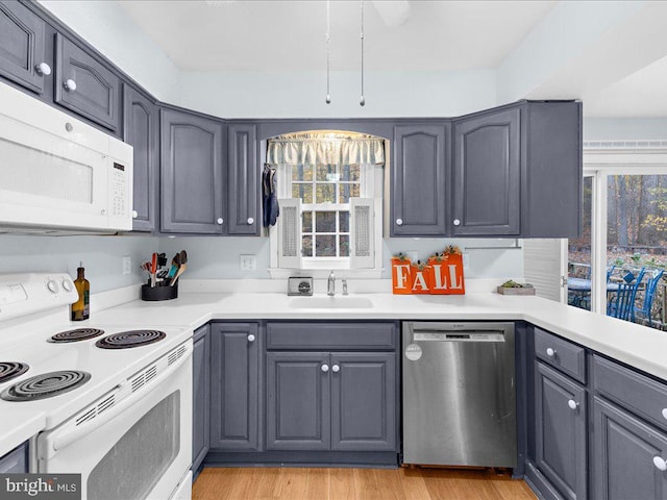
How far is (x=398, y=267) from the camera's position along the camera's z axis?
2.57 metres

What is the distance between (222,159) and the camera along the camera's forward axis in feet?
7.64

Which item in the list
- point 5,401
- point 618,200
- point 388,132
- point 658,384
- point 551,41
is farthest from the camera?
point 618,200

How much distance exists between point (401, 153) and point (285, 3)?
3.58 ft

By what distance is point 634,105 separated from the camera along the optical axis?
10.3ft

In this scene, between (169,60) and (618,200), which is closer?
(169,60)

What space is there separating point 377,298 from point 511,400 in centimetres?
96

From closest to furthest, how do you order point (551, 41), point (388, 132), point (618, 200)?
point (551, 41)
point (388, 132)
point (618, 200)

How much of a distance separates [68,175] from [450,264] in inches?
87.6

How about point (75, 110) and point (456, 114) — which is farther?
point (456, 114)

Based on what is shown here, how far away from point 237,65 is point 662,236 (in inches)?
157

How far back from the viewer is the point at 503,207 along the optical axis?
2.20 metres

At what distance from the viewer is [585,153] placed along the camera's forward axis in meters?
3.42

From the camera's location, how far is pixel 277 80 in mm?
2666

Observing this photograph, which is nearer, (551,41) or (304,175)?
(551,41)

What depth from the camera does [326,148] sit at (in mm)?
2607

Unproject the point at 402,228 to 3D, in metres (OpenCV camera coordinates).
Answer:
(0.46, -0.14, 2.38)

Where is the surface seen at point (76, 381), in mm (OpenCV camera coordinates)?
(-710, 364, 980)

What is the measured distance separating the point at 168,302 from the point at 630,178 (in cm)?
416

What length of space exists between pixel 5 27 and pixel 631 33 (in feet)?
7.49

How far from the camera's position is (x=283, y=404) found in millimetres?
1976

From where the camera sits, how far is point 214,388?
6.43 feet

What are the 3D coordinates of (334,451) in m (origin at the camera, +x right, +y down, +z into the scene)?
(0.00, 1.14, 2.01)
